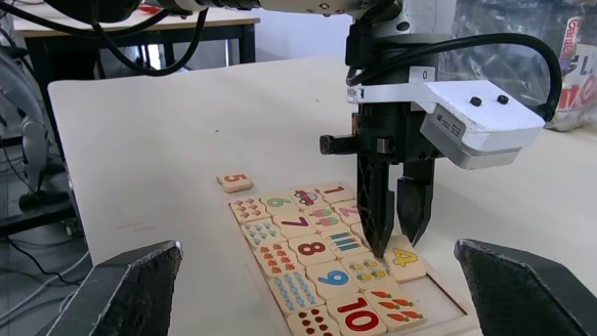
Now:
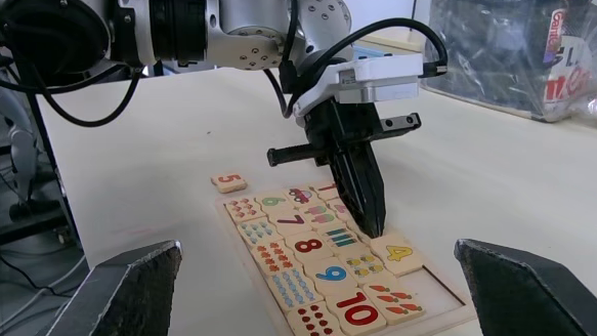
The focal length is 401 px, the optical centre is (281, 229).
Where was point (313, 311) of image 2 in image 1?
[314, 315]
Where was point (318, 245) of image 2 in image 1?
[322, 248]
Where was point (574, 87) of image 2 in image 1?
[588, 96]
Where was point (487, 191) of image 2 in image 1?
[495, 199]
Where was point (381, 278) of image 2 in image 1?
[383, 284]
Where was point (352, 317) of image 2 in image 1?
[353, 322]
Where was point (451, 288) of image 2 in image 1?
[453, 297]
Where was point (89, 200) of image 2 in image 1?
[96, 195]
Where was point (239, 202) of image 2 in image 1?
[244, 202]
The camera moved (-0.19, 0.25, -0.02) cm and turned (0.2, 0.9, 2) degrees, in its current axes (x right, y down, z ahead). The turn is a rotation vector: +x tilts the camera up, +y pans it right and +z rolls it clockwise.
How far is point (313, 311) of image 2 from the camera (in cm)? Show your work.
In image 1: (314, 315)
Lens distortion: small
With the camera's turn undone = (314, 315) rotated by (-0.2, -0.9, -2) degrees = (311, 315)
Disparity in y = 315 - 311 = 4 px, too small to triangulate
Depth by eye ≈ 25.4 cm
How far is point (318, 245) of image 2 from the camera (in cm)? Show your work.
In image 1: (322, 248)
Lens distortion: small
With the camera's turn undone = (322, 248) rotated by (-0.2, -0.9, -2) degrees = (316, 248)
Disparity in y = 248 - 245 = 3 px, too small to triangulate
Depth by eye ≈ 30.9 cm
